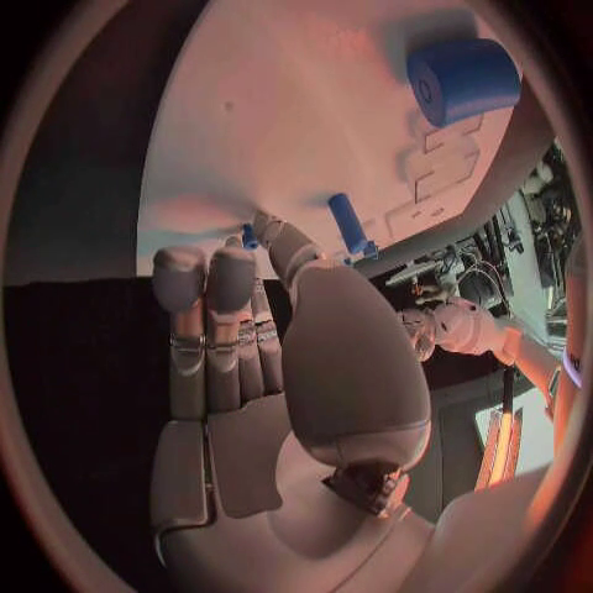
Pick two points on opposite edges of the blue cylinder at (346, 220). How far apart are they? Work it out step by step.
Physical span ~ 3.9 cm
Edges: (336, 196), (360, 251)
Apparent span = sqrt((360 - 336)**2 + (251 - 196)**2) = 60 px
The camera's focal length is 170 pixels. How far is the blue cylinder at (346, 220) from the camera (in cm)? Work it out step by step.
Depth = focal length * physical span / apparent span = 170 * 3.9 / 60 = 11.1 cm
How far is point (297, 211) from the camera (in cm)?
13.9
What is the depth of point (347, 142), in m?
0.084
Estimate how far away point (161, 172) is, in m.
0.063
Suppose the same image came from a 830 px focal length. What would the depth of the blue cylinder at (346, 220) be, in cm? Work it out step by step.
Depth = focal length * physical span / apparent span = 830 * 3.9 / 60 = 54.0 cm
